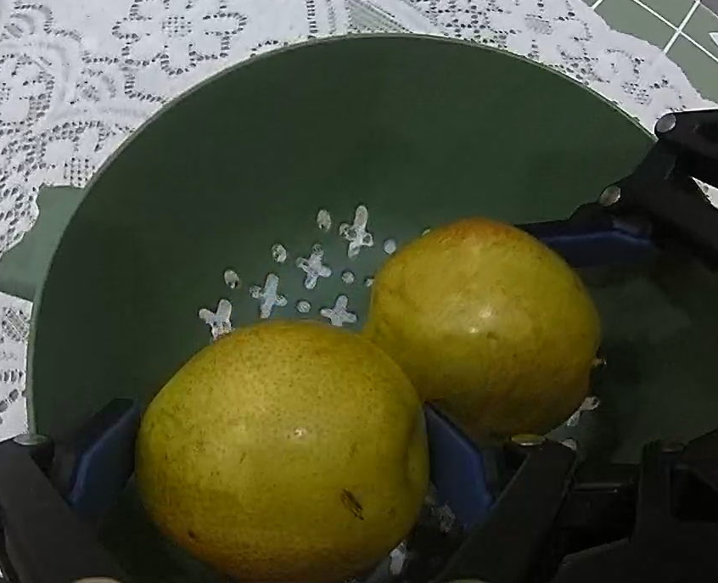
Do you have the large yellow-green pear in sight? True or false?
True.
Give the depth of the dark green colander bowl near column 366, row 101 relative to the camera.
About 19.5 centimetres.
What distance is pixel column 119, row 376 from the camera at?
About 16.2 centimetres.
